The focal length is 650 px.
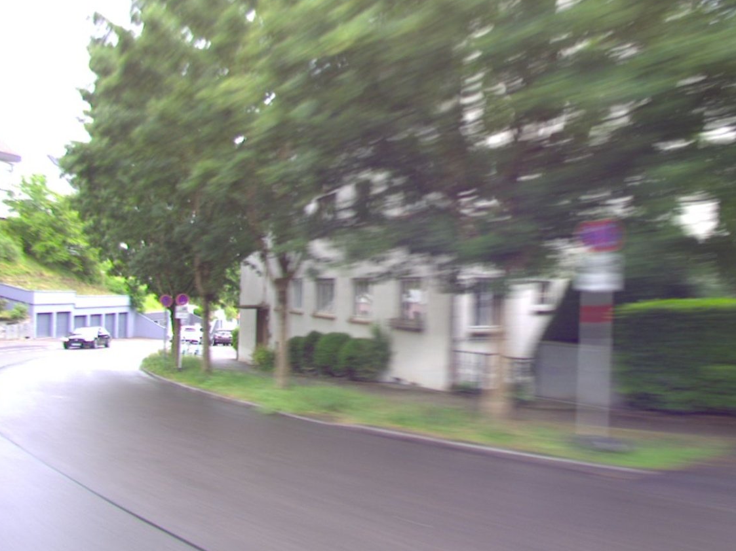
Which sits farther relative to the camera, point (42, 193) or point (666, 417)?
point (42, 193)

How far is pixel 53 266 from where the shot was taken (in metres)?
70.5

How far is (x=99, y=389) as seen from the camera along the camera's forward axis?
17.8 m

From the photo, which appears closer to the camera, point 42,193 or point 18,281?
point 18,281

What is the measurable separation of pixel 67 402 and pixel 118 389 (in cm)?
372

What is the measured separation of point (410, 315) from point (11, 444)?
37.5 ft

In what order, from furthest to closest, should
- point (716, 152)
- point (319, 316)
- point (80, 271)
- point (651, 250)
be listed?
point (80, 271) > point (319, 316) > point (651, 250) > point (716, 152)

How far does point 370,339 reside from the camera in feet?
64.1

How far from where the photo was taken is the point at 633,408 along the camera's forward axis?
11.2 meters

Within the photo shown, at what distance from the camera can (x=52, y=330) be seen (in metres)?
59.9

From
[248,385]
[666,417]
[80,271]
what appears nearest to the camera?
[666,417]

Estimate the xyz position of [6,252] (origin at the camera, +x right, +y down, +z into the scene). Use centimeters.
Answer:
(-3028, -180, 6039)

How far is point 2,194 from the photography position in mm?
68880

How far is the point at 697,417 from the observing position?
10.1 m

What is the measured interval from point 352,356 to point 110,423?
27.9ft

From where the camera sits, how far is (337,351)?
20619 mm

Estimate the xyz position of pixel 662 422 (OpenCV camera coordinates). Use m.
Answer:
(4.79, 2.32, 10.01)

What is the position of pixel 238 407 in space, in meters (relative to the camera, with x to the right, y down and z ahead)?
(-2.74, 2.78, 14.48)

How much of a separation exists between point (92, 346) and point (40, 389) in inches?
1167

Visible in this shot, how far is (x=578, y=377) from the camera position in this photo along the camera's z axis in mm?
12104

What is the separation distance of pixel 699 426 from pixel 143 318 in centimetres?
7475

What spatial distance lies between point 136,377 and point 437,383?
1276cm
